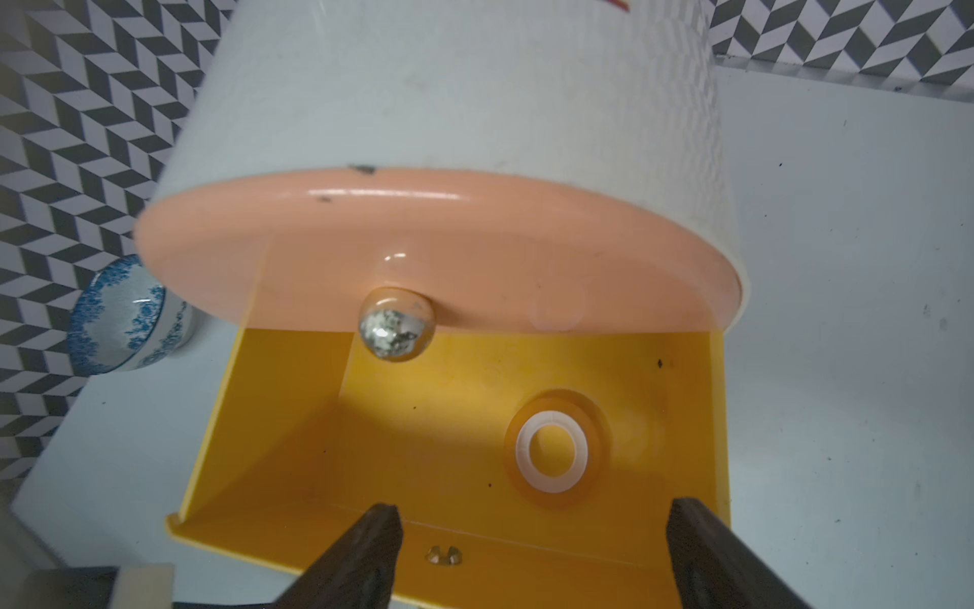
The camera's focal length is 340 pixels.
how much do we shift the wrist sideways to center the fingers on the open yellow drawer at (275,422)
13.3 centimeters to the left
Is the yellow tape roll leftward or rightward of the gripper?
right
how far do I still have to push forward to be even with the yellow tape roll
approx. 8.9 centimeters
